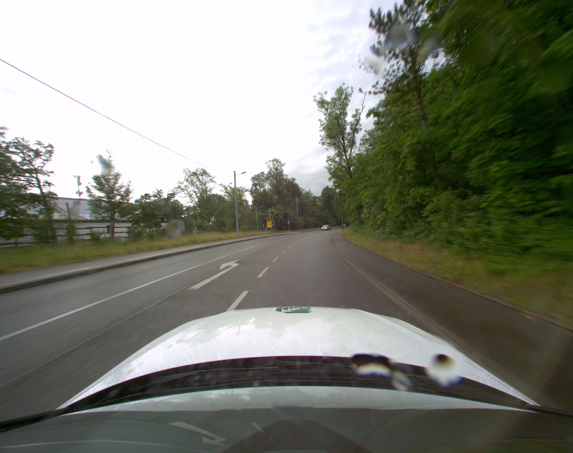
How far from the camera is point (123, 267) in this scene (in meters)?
8.37

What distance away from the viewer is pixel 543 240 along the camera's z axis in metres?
4.01

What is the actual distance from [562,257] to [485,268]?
40.7 inches

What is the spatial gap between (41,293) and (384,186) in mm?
16742

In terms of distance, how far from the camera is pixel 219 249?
14635 millimetres

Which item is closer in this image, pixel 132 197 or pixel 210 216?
pixel 132 197

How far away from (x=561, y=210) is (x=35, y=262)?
16662mm

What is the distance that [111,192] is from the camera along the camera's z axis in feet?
63.2

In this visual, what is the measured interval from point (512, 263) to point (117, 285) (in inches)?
360

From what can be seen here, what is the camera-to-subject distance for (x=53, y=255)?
10.2 m

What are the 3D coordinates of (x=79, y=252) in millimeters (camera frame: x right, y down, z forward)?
(-10456, 1341, 10633)

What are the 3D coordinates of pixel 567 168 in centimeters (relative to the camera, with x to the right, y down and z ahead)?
(589, -120, 456)

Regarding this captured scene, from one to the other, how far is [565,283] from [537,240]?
1.38m

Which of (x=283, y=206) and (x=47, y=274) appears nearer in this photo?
(x=47, y=274)

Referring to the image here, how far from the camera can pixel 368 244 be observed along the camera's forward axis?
38.2 ft

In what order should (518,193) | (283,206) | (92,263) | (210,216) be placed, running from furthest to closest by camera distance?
(283,206), (210,216), (92,263), (518,193)

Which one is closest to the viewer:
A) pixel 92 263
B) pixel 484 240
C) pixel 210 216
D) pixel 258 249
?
pixel 484 240

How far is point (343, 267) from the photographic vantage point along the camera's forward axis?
25.3ft

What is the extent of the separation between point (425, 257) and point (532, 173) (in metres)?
3.17

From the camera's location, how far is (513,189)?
202 inches

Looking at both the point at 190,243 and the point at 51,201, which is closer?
the point at 190,243

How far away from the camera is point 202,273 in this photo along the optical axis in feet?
23.1

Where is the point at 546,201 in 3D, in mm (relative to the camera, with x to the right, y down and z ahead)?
(5256, -485, 4396)
